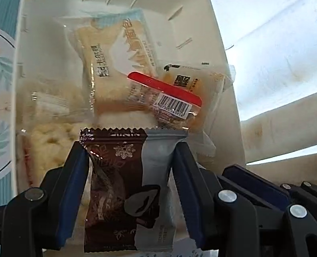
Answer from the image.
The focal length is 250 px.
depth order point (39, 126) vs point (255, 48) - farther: point (255, 48)
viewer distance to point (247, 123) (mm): 295
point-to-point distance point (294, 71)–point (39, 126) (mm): 265
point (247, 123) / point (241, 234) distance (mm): 246
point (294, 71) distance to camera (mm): 245
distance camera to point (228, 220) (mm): 75
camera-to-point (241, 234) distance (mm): 68
